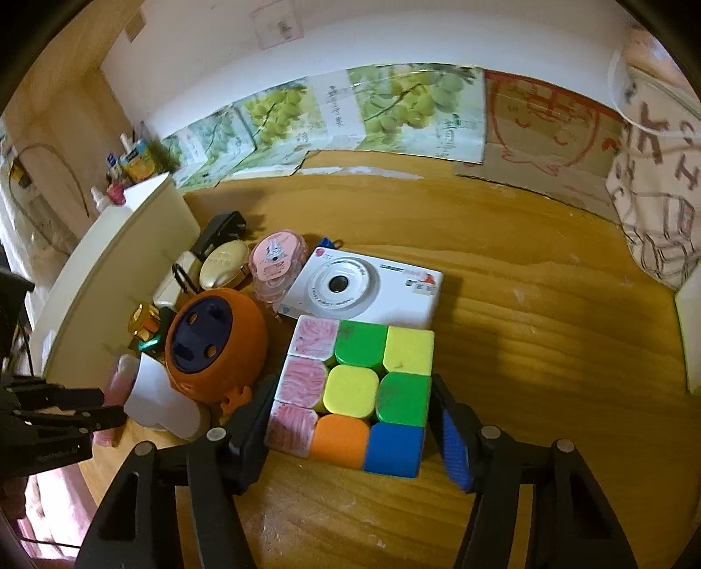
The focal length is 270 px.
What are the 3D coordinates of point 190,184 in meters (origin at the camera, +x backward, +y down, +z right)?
(-0.399, -0.233, -0.304)

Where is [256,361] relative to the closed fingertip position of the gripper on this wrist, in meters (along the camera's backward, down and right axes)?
(-0.019, -0.006, -0.058)

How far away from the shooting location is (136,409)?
14.5 cm

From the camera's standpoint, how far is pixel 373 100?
25.5 cm

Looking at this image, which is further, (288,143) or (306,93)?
(288,143)

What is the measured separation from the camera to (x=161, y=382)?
0.154 m

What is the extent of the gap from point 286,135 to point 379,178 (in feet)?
0.705

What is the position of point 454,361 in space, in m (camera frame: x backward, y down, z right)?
(-0.141, 0.029, 0.055)

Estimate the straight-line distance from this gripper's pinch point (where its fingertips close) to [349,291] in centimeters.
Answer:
5.2

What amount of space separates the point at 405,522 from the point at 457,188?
253 mm

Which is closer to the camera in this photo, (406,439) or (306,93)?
(406,439)

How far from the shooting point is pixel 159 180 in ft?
0.732

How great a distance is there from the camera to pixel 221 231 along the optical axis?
22.7 centimetres

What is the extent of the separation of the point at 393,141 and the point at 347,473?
1.099 feet

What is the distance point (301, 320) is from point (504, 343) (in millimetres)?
113

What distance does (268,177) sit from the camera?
1.011 feet

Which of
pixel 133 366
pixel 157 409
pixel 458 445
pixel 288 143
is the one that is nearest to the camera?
pixel 458 445

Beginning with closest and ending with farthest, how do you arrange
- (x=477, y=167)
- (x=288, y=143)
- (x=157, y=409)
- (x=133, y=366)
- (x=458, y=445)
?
1. (x=458, y=445)
2. (x=157, y=409)
3. (x=133, y=366)
4. (x=477, y=167)
5. (x=288, y=143)

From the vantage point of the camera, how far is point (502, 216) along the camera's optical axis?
0.189 metres

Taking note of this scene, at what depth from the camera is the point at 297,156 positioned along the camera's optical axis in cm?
32.0

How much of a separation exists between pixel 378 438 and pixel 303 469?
0.073m

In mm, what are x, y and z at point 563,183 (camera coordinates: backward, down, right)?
(-193, -129, 212)

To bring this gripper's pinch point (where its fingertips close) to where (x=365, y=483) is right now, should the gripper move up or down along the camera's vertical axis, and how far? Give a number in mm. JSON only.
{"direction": "down", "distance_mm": 52}

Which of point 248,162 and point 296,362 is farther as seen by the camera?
point 248,162

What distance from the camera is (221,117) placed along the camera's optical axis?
340mm

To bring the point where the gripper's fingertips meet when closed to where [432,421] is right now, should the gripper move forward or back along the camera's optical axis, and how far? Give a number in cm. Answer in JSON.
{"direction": "back", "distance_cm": 3.1}

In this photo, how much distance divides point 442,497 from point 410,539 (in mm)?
28
